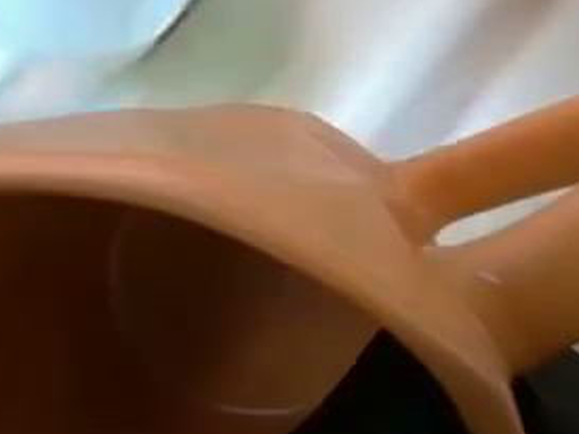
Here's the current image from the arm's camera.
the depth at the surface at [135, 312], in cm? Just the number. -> 14.1
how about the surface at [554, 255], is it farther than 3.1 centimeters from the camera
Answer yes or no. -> yes
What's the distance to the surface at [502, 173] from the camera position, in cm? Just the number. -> 10.1
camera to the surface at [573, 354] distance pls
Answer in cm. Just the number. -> 7.9
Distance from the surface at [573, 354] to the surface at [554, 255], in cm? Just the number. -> 1.3
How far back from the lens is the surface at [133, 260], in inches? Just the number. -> 5.5
